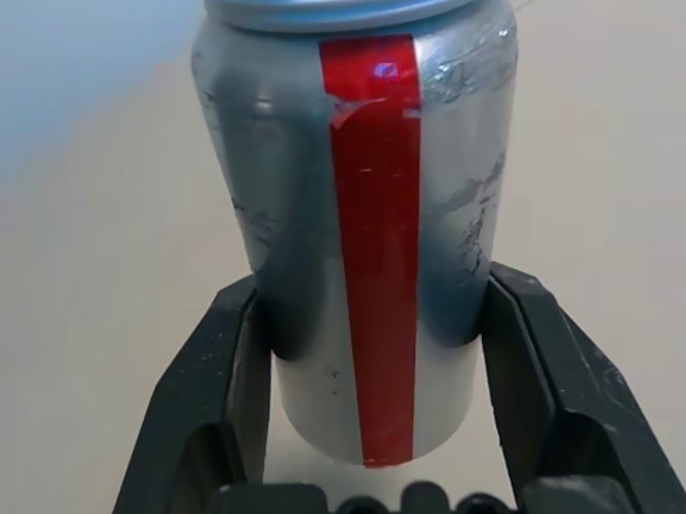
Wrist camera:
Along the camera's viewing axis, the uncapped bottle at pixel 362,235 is 8 cm out.
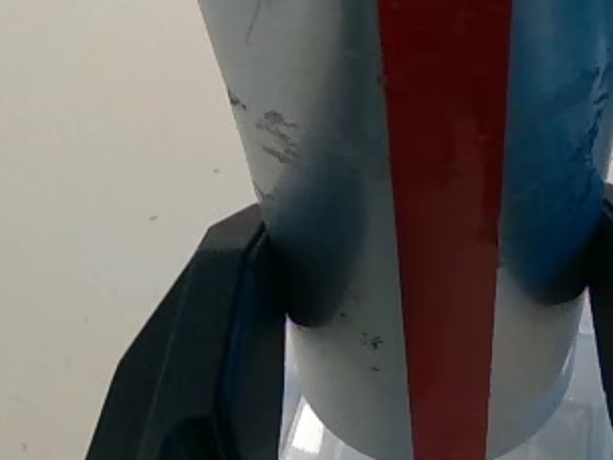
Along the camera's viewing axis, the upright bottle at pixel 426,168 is 9 cm out.
